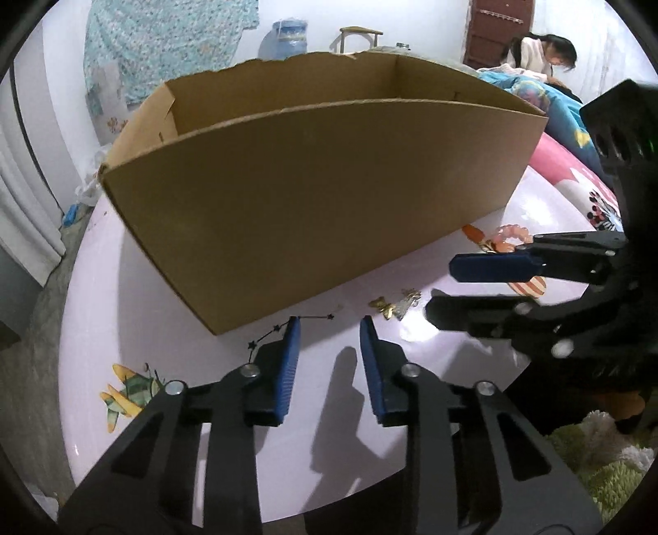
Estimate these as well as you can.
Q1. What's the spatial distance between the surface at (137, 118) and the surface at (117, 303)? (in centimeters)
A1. Estimated: 13.5 centimeters.

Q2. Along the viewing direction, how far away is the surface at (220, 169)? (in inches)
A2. I'd say 2.6 inches.

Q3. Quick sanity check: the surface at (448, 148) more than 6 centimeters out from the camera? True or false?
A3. True.

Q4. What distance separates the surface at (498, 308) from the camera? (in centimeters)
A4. The depth is 8.8 centimeters.

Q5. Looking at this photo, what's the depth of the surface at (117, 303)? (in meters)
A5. 0.138 meters from the camera.

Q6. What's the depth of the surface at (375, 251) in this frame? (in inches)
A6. The depth is 5.8 inches.

